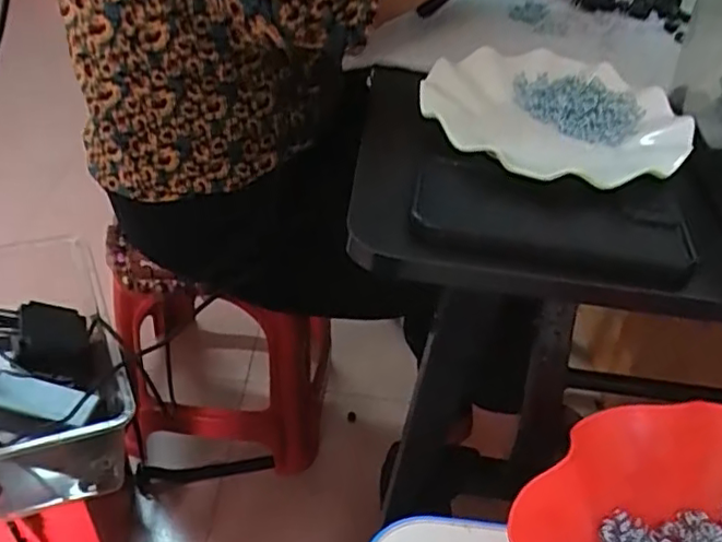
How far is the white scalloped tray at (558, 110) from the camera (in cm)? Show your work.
Endpoints: (419, 87), (692, 147)
Actual span: about 19.6 cm
Span in pixels = sqrt((692 - 419)^2 + (147 - 87)^2) = 280 px
Focal length: about 670 px
Distance = focal length * actual span / span in pixels = 670 * 19.6 / 280 = 46.9 cm
